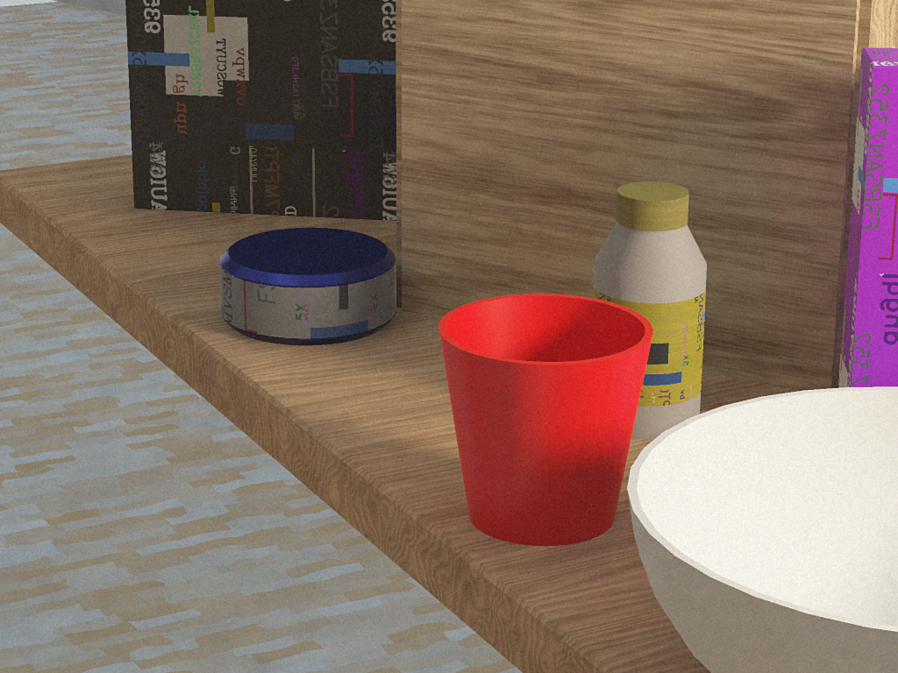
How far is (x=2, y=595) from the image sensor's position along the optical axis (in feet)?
7.942

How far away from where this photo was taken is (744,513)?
2.573 feet

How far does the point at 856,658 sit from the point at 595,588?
194mm

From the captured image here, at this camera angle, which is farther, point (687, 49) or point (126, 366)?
point (126, 366)

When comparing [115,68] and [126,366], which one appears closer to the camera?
[126,366]

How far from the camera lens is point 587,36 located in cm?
101.0

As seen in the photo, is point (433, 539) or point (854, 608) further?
point (433, 539)

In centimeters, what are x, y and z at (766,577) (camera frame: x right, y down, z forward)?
(11.0, 8.4, 77.9)

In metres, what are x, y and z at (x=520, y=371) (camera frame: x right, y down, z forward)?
(0.026, 0.013, 0.815)

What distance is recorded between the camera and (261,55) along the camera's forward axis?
1.232m

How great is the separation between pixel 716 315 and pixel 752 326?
0.060ft

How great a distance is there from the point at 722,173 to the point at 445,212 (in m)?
0.148

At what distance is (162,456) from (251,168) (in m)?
1.575

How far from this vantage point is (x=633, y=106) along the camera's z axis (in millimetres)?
1009

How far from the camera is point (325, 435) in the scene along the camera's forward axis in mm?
952

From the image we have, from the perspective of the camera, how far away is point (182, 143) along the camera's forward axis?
125.5 centimetres

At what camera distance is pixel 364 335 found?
3.500 feet
